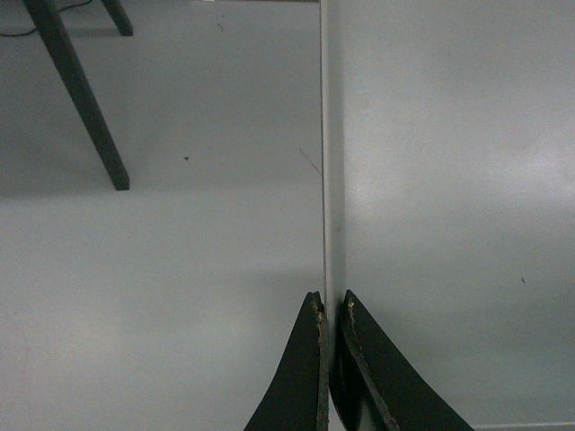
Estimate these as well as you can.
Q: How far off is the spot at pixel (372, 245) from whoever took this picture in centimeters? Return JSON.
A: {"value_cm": 11.4}
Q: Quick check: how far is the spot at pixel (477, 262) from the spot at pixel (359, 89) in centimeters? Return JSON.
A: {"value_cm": 6.7}
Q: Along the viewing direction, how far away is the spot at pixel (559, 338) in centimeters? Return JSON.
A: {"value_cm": 11.3}
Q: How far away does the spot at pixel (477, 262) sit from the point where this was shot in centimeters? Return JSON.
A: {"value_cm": 11.0}
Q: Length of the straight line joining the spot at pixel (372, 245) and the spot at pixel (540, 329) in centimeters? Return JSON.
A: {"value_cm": 5.8}
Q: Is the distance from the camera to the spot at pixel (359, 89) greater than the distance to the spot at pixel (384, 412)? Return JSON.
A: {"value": true}
